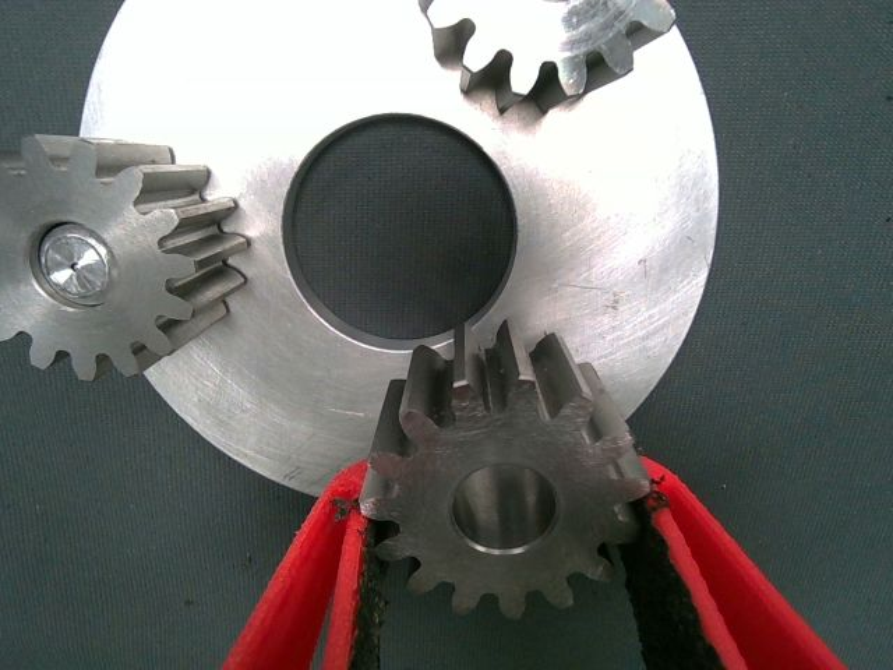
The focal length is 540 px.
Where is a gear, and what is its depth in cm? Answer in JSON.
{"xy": [116, 275], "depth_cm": 9.6}
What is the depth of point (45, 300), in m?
0.096
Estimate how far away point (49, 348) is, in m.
0.098
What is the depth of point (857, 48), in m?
0.117
